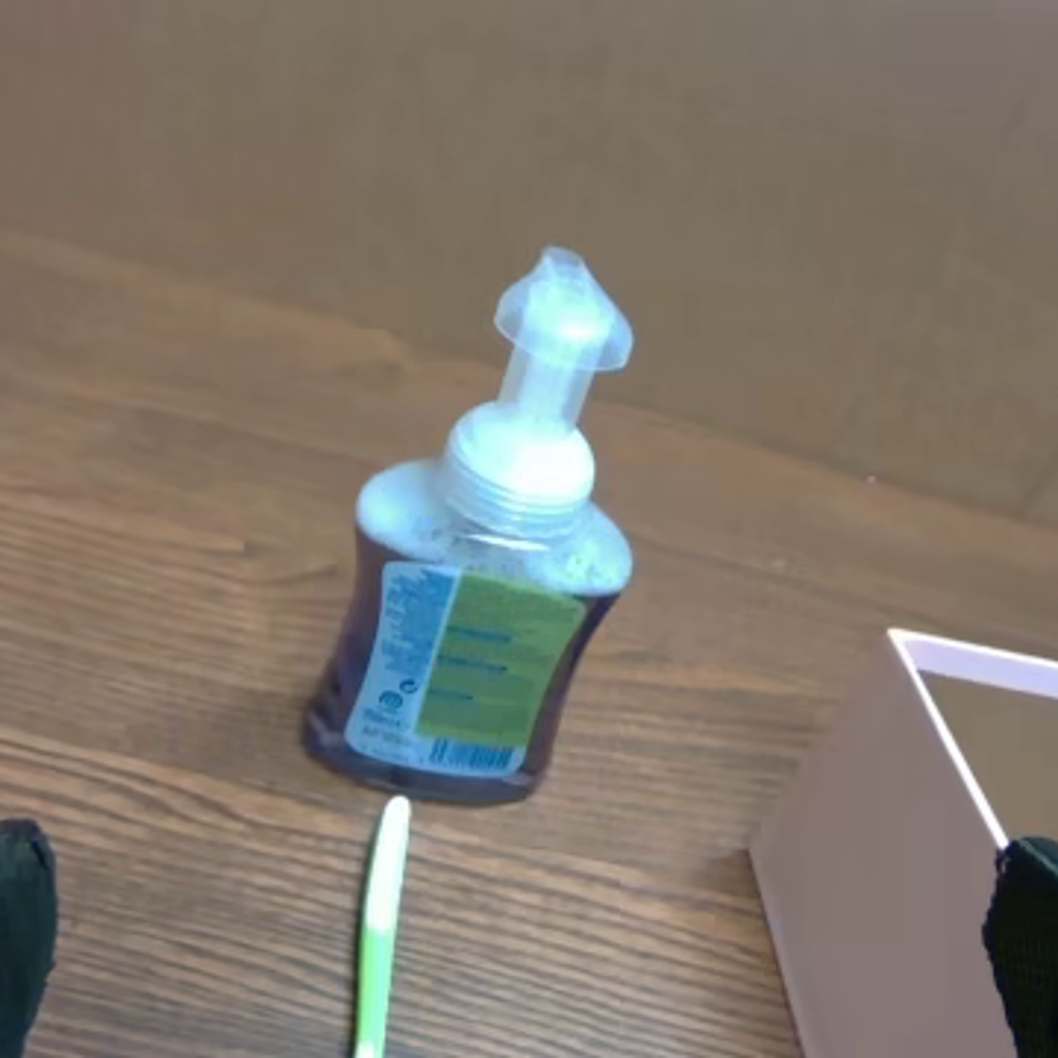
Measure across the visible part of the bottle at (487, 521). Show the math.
Physical size: about 7.8 cm
Opposite edges: (363, 492), (629, 556)
Size in the image = sqrt((629 - 363)^2 + (556 - 492)^2) = 274 px
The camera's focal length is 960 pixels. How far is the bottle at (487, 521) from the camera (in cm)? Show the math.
Depth = focal length * physical size / size in the image = 960 * 7.8 / 274 = 27.3 cm
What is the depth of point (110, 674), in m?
0.32
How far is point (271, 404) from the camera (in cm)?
49.1
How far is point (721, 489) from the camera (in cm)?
55.8
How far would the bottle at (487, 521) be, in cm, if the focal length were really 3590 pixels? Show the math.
Depth = focal length * physical size / size in the image = 3590 * 7.8 / 274 = 102.2 cm
